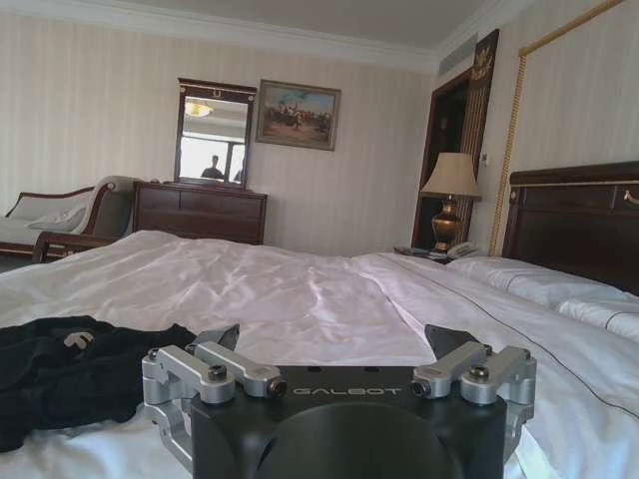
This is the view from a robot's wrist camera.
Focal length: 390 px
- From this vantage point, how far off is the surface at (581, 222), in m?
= 1.81
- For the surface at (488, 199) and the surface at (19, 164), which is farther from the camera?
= surface at (19, 164)
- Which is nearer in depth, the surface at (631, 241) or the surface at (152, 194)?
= surface at (631, 241)
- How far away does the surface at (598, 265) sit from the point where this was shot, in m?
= 1.70
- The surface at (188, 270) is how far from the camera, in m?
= 1.24
